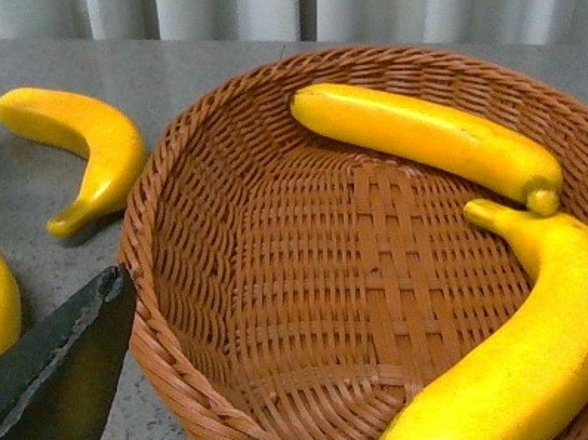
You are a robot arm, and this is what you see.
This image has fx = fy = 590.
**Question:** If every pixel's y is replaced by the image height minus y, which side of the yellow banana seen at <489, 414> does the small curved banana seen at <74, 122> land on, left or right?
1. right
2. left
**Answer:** 2

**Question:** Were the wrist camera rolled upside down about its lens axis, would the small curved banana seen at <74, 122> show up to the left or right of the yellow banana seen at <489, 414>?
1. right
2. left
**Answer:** 1

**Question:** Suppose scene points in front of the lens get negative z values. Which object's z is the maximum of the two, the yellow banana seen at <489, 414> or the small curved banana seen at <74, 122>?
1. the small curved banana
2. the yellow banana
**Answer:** 2

